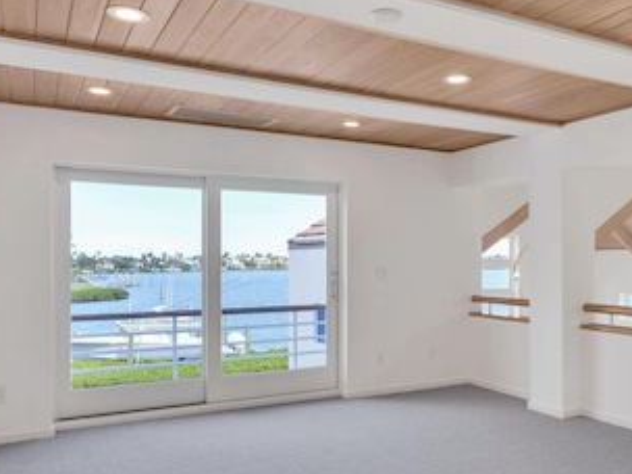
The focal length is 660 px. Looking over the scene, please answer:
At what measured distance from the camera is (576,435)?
4515 mm

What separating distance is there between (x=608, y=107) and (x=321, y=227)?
109 inches

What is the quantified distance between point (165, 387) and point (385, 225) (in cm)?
242

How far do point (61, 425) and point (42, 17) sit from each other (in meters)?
3.17

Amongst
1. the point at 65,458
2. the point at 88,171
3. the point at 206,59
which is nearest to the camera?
the point at 206,59

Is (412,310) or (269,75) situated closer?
(269,75)

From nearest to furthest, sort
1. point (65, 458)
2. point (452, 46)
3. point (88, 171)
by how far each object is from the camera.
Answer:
1. point (452, 46)
2. point (65, 458)
3. point (88, 171)

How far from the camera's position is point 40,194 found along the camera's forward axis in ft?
16.8

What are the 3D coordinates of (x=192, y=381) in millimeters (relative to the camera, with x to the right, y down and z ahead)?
(-1010, 1225, 5685)

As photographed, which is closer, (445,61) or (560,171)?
(445,61)

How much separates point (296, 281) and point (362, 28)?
3.31 metres

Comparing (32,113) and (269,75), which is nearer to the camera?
(269,75)

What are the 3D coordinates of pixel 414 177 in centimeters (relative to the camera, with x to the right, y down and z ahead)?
(99, -57, 641)

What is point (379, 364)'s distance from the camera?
618cm

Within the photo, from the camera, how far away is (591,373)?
5.04 meters

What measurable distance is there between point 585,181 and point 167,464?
149 inches

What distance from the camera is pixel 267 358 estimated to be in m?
5.94

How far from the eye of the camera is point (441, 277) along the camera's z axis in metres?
6.50

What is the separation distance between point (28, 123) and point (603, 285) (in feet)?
25.8

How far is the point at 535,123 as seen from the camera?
503 cm

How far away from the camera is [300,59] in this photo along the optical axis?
12.1ft

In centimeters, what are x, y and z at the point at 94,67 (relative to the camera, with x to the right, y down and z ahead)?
(-118, -91, 385)

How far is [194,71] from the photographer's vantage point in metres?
3.92
